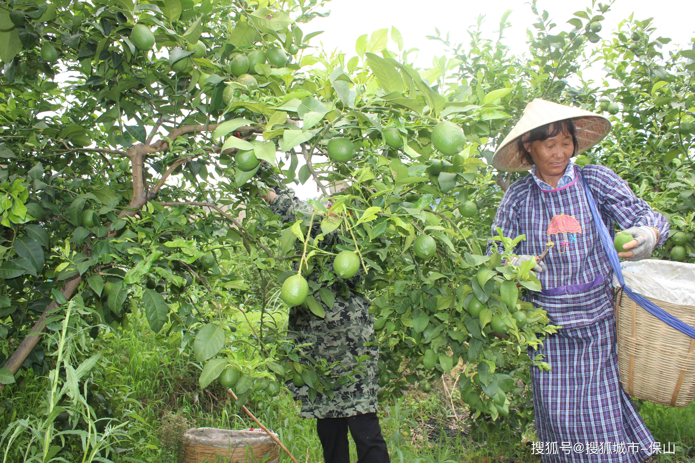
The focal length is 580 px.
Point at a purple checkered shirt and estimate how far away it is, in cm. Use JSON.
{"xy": [577, 245], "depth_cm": 192.2}
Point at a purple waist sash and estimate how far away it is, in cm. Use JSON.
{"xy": [573, 287], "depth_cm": 192.2}
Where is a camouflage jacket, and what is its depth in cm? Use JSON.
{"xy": [333, 329], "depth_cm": 218.5}
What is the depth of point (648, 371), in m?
1.770
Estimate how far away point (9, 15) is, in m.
1.446
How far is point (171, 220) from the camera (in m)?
1.512
